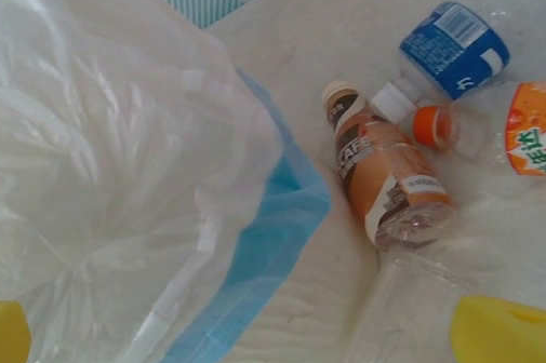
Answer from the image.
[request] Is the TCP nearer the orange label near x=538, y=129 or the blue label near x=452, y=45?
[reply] The orange label
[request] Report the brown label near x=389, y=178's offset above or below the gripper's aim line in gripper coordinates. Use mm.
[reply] Down 64mm
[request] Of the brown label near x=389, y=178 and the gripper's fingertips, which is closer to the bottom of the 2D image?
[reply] The gripper's fingertips
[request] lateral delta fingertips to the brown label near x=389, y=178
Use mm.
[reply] Right 104mm
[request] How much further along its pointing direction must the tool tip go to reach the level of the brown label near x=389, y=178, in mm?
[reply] 182mm
